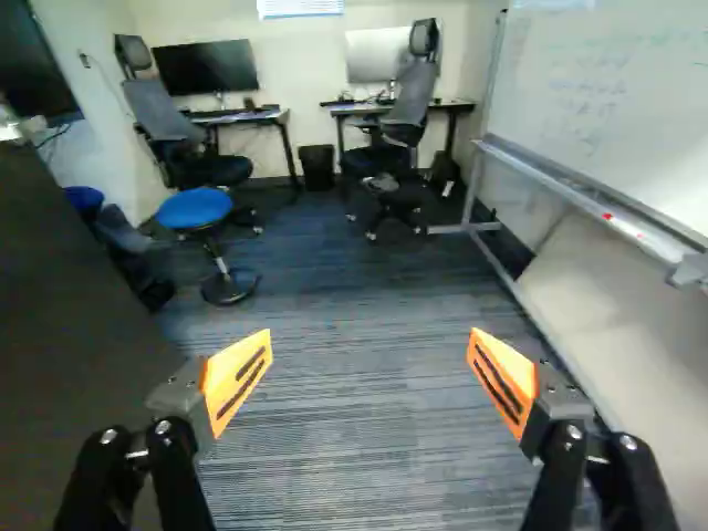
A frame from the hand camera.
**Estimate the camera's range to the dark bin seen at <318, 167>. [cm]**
Approximately 279.7cm

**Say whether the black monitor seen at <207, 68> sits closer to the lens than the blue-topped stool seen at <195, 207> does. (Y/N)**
N

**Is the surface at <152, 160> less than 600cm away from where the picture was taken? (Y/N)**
Y

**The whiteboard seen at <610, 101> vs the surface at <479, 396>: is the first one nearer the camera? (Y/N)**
Y

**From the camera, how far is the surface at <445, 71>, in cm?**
Approximately 253.8cm

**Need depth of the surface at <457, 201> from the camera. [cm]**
Approximately 251.8cm

